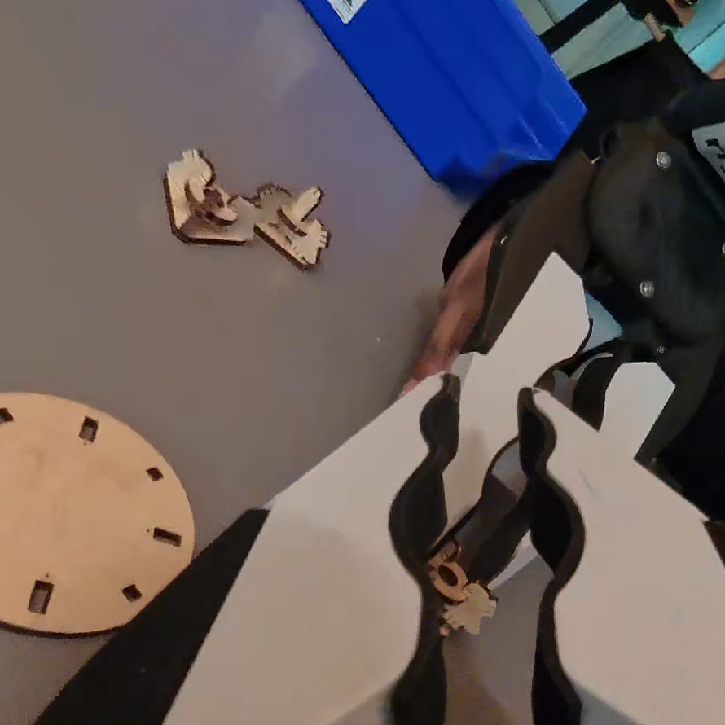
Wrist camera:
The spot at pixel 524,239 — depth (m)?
0.195

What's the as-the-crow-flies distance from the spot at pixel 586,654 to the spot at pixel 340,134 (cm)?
37.5

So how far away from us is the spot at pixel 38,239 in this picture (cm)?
19.2

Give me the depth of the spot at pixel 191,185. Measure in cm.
23.5

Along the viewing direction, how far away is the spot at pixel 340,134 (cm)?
40.5

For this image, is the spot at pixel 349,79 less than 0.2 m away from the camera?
Nope.

